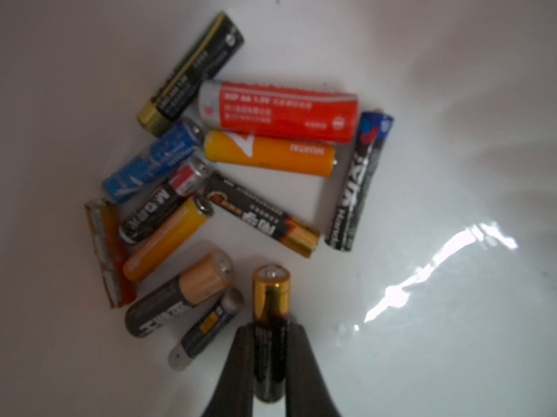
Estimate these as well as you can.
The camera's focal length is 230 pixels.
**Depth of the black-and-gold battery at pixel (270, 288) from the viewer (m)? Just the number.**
0.083

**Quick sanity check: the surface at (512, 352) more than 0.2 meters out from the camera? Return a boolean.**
False

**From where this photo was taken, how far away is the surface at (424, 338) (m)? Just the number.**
0.095

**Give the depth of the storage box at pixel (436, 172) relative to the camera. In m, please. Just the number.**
0.080

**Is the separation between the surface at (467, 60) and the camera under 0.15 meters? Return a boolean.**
True

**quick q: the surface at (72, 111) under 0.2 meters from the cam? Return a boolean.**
True

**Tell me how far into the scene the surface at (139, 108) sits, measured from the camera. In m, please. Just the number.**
0.088

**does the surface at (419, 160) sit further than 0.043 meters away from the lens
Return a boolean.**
True

